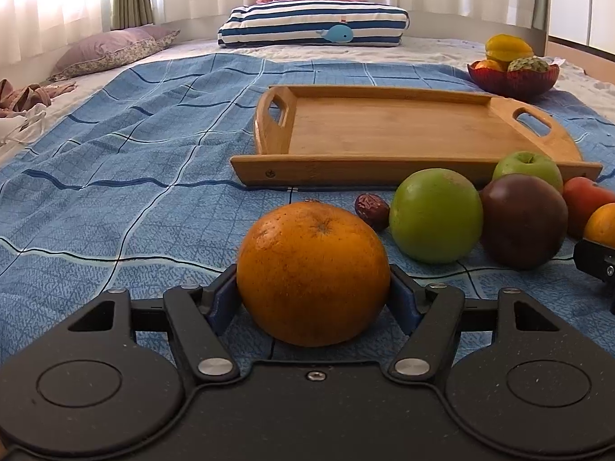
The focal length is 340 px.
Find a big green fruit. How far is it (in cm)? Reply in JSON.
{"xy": [435, 208], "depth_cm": 17.6}
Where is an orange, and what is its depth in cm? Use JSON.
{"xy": [313, 269], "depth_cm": 11.2}
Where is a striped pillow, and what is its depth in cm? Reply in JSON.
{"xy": [283, 21], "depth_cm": 111.2}
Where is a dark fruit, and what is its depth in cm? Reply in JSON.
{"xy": [525, 212], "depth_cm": 16.7}
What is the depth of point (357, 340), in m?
0.14
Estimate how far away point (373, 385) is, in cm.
5.5
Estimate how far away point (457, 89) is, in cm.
59.4
